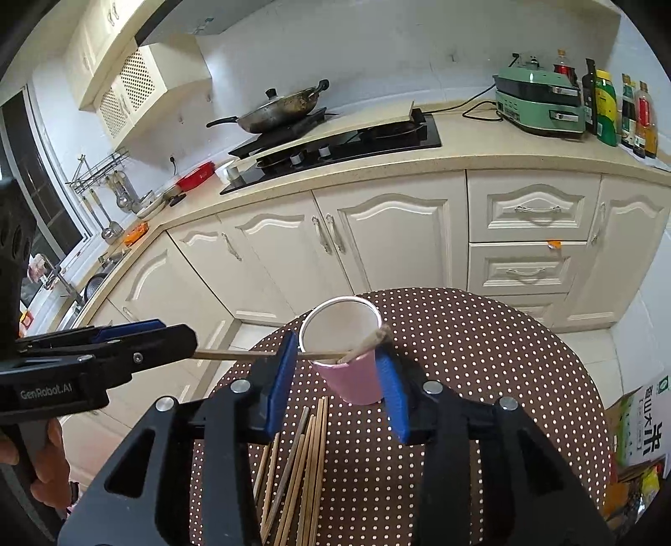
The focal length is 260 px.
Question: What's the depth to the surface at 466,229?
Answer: 60.9 centimetres

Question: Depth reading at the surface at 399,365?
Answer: 9.4 centimetres

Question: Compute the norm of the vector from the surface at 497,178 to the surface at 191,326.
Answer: 136.7 centimetres

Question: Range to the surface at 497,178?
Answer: 48.3 centimetres

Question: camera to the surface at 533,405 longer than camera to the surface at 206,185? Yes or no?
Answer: no

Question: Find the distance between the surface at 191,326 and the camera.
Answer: 114.4 centimetres

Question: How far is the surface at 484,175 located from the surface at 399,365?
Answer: 57.1 centimetres

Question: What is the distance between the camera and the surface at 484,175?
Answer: 49.0 centimetres

